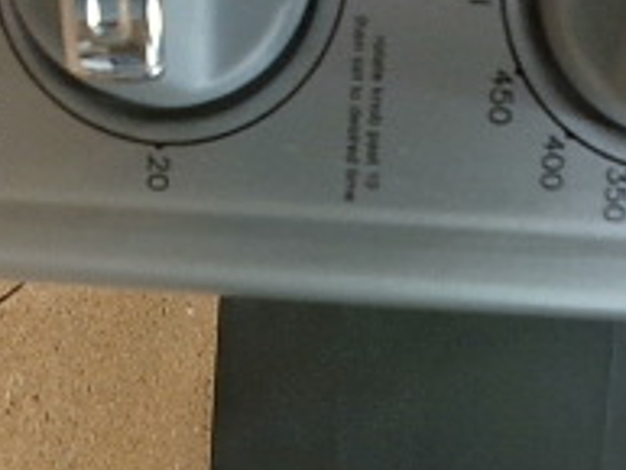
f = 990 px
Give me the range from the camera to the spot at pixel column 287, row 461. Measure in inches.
about 19.6 in

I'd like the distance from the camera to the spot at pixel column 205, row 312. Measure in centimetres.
about 48.5 cm

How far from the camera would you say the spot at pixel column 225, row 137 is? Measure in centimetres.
about 12.2 cm

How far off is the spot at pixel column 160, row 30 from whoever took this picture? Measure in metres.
about 0.105 m

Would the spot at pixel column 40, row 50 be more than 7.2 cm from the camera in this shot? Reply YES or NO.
YES

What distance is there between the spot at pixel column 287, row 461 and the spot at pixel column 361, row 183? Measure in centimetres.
about 39.7 cm

